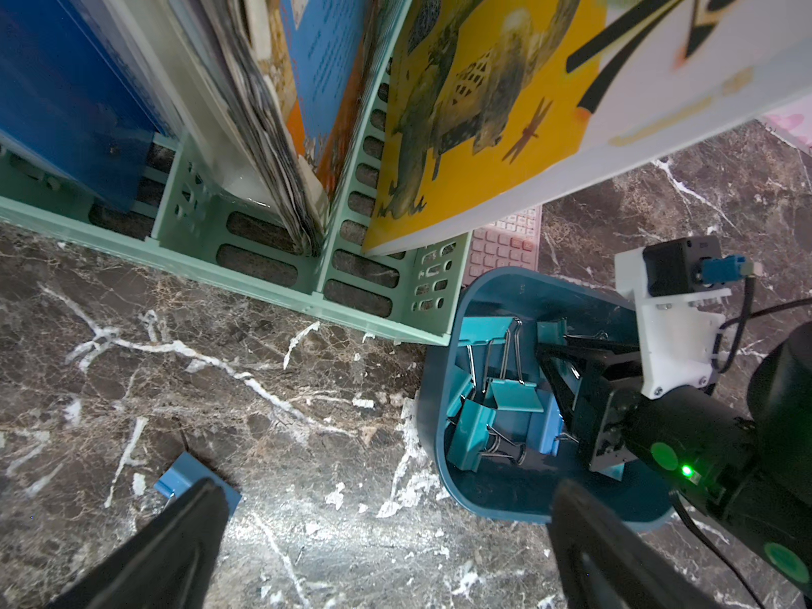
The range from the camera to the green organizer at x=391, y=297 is 11.3 inches.
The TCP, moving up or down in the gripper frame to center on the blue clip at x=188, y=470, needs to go 4.2 inches down.
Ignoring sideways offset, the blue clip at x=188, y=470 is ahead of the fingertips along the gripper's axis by 3.6 inches.
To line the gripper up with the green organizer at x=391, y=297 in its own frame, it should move 0.2 inches right and 1.4 inches down.
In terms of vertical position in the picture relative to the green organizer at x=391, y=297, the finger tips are further down.
